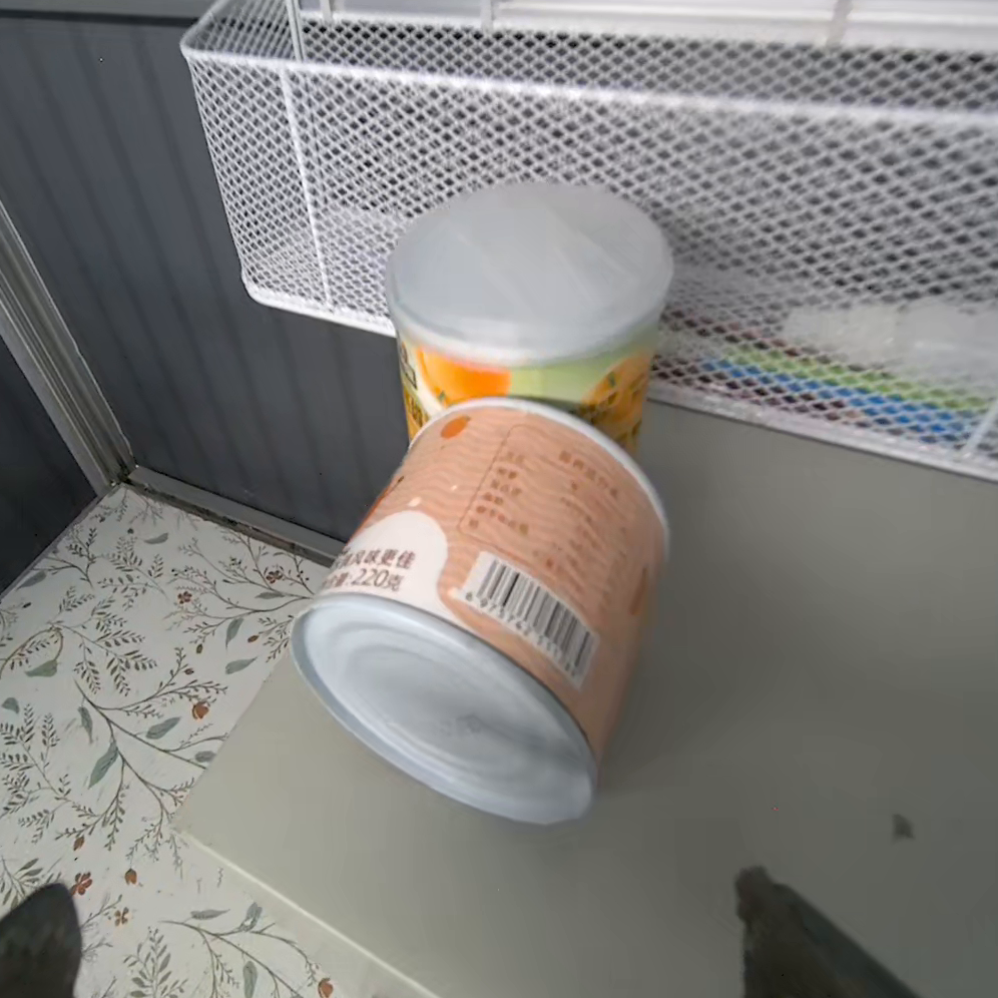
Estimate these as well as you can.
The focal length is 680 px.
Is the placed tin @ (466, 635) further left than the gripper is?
no
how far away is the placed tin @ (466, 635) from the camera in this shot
5 inches.
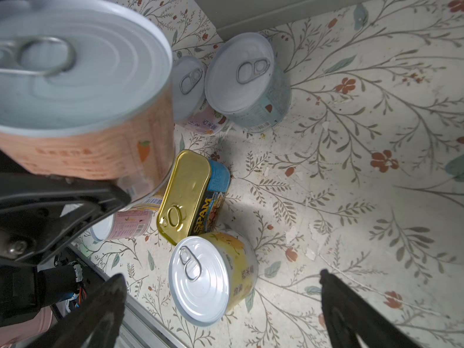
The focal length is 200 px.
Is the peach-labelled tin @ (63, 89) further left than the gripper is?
yes
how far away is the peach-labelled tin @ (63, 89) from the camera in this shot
3 inches.
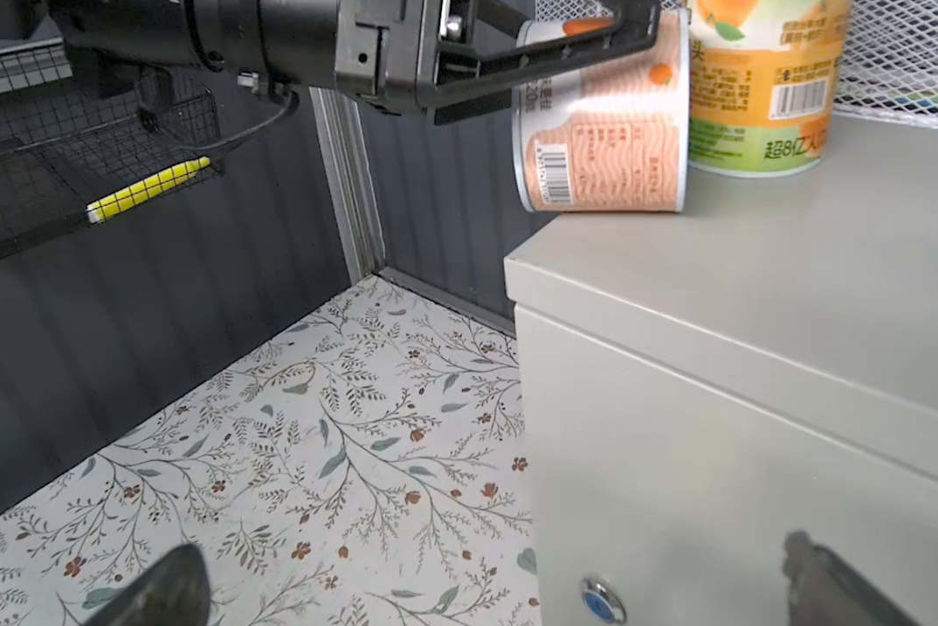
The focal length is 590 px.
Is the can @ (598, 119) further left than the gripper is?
no
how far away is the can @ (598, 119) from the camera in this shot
9 inches.
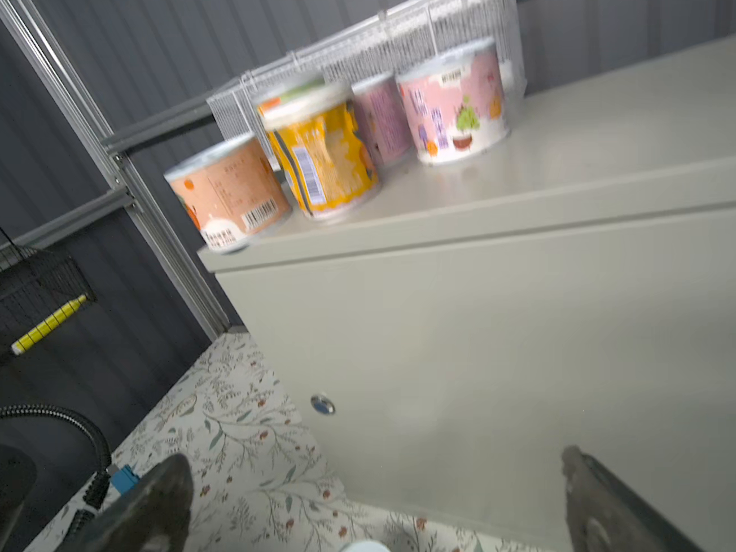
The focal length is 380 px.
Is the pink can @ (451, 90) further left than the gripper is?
no
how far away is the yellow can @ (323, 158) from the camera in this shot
10 inches.
